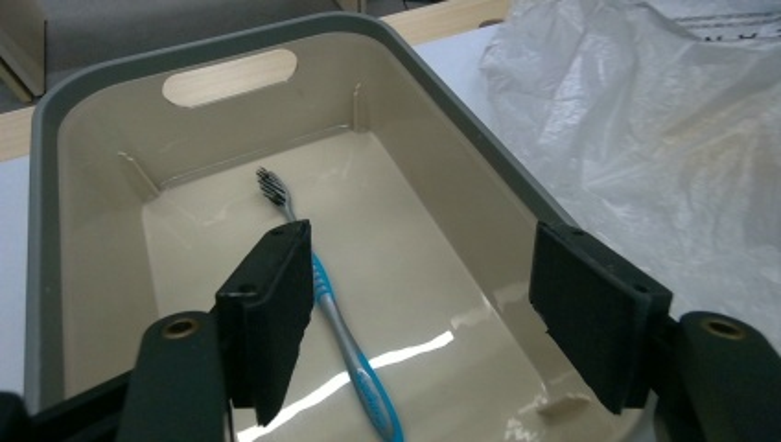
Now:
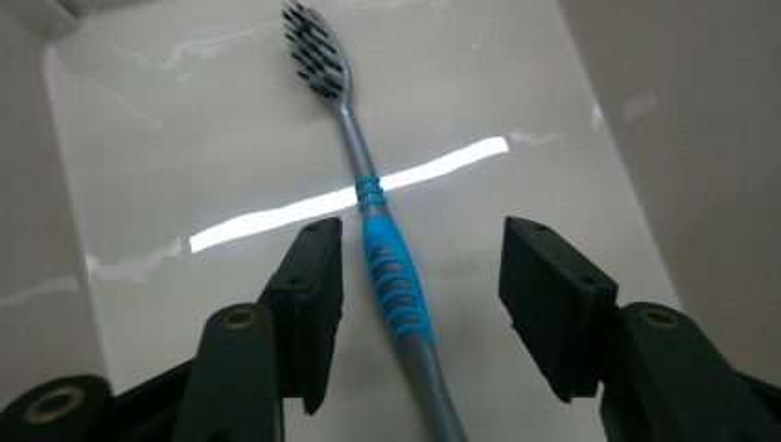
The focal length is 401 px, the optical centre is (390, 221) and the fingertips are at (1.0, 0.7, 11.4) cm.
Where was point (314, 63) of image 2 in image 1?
[270, 190]
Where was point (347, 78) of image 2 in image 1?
[287, 195]
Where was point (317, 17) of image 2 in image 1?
[273, 173]
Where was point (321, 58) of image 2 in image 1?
[273, 187]
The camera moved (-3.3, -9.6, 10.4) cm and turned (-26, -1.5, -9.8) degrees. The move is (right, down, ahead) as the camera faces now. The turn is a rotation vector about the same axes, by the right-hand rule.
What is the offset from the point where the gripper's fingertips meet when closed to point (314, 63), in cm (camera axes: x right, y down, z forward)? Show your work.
Match in image 1: (270, 190)
Lens distortion: small
Corrected for the turn = (270, 190) rotated by (26, 1.5, 9.8) degrees = (288, -37)
Disparity in y = -37 - 63 = -100 px
Pixels from centre = -37 - 221 = -258 px
Depth = (focal length * move down - pixels from centre * move ahead) / disparity = (401 * (-9.6) - (-258) * 10.4) / (-100) = (-3849.6 - (-2683.2)) / (-100) = -1166.4 / (-100) = 11.7 cm
Right of the camera = (x - centre x) * depth / focal length = (314 - 390) * 11.7 / 401 = -2.2 cm
Down from the camera = (y - centre y) * depth / focal length = (63 - 221) * 11.7 / 401 = -4.6 cm
From the fingertips = (right, down, depth) - fingertips = (-2.2, -4.6, 11.7) - (1.0, 0.7, 11.4) = (-3.2, -5.3, 0.3) cm
Between the fingers? no
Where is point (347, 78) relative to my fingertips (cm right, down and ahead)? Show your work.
Match in image 1: (287, 195)
Lens distortion: small
Corrected for the turn = (287, 195) rotated by (26, 1.5, 9.8) degrees = (307, -26)
Disparity in y = -26 - 78 = -104 px
Pixels from centre = -26 - 221 = -247 px
Depth = (focal length * move down - pixels from centre * move ahead) / disparity = (401 * (-9.6) - (-247) * 10.4) / (-104) = (-3849.6 - (-2568.8)) / (-104) = -1280.8 / (-104) = 12.3 cm
Right of the camera = (x - centre x) * depth / focal length = (347 - 390) * 12.3 / 401 = -1.3 cm
Down from the camera = (y - centre y) * depth / focal length = (78 - 221) * 12.3 / 401 = -4.4 cm
From the fingertips = (right, down, depth) - fingertips = (-1.3, -4.4, 12.3) - (1.0, 0.7, 11.4) = (-2.3, -5.1, 0.9) cm
Between the fingers? no
